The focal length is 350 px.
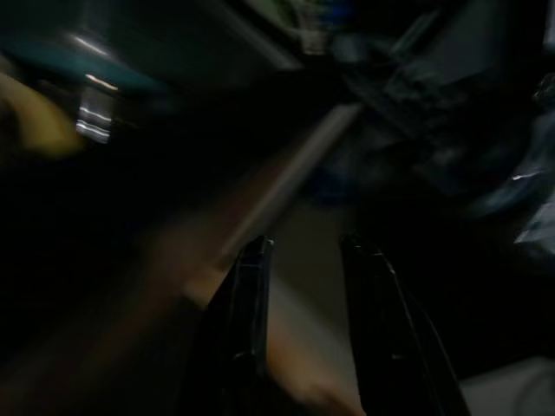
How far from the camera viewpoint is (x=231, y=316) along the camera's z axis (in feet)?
0.26

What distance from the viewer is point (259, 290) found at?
0.277 ft

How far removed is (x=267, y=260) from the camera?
0.313 ft

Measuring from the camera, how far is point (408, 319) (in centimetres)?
7.5

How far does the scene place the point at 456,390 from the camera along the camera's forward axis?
0.06 m
